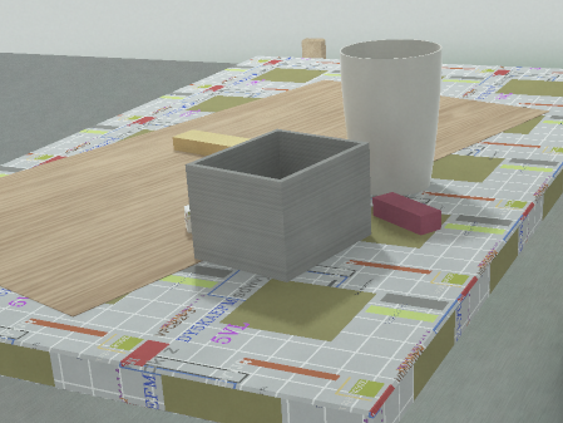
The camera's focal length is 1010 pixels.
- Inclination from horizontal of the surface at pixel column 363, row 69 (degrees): 89°
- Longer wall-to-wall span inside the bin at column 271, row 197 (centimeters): 10 cm
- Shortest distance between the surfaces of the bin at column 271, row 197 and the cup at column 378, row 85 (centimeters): 7 cm
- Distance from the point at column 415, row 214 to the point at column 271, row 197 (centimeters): 14 cm
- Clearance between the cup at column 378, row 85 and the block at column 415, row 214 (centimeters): 3 cm
